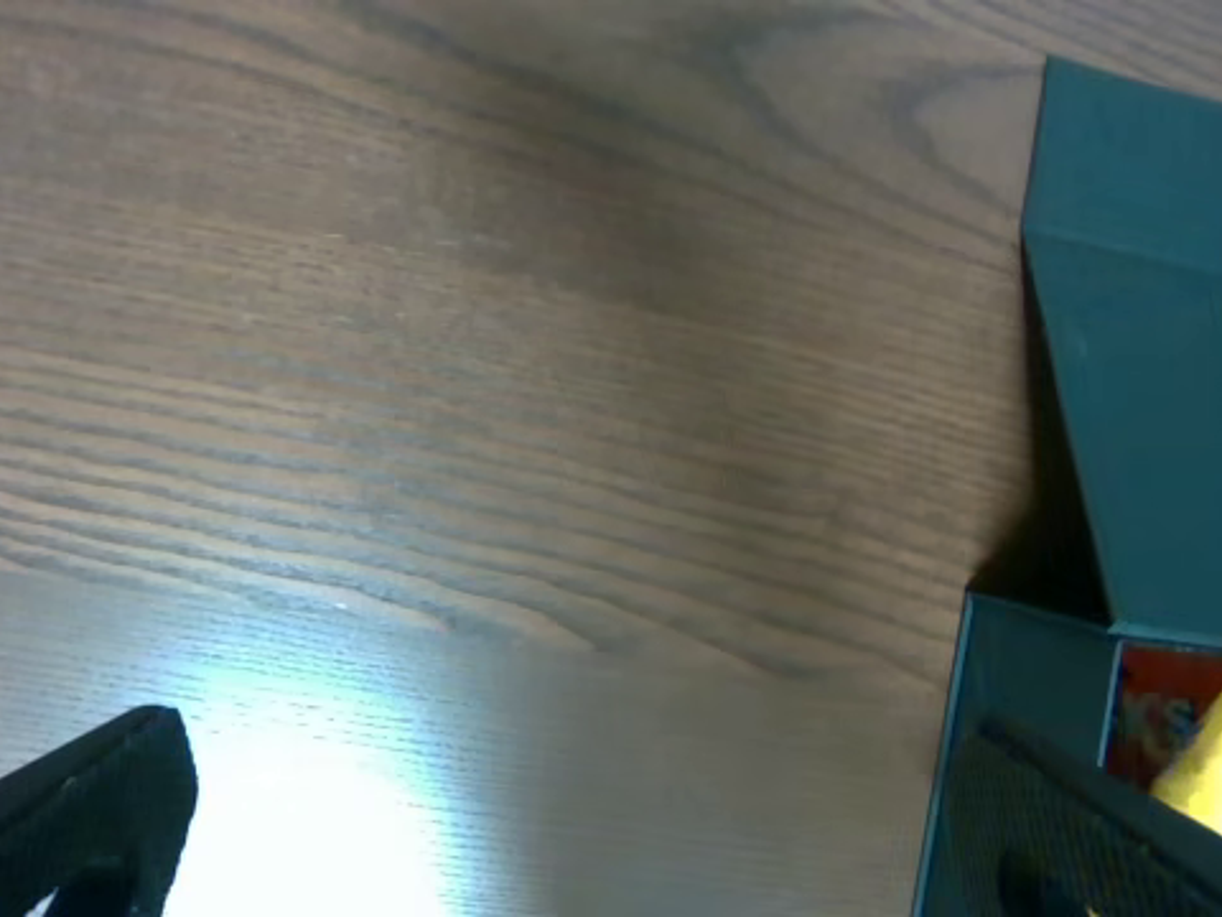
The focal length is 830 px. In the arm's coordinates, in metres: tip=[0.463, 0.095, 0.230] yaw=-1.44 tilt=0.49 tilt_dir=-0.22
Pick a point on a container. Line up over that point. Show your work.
Container: pixel (1205, 383)
Spot straight below the gripper: (451, 543)
Error right in the picture ≈ 0.318 m
Error up in the picture ≈ 0.071 m
Picture right, in the arm's axes = (cos(yaw), sin(yaw)) = (cos(-1.44), sin(-1.44)) = (0.130, -0.991)
Picture up, in the arm's axes = (-sin(yaw), cos(yaw)) = (0.991, 0.130)
Move = error right × picture right + error up × picture up = 0.318 × (0.130, -0.991) + 0.071 × (0.991, 0.130) = (0.112, -0.306) m
Goal = tip + move = (0.463, 0.095) + (0.112, -0.306) = (0.575, -0.211) m
Length of the move = √(0.112² + (-0.306)²) = 0.326 m
Lined up before the move (within 0.02 m)? 0.326 ≥ 0.02, so no
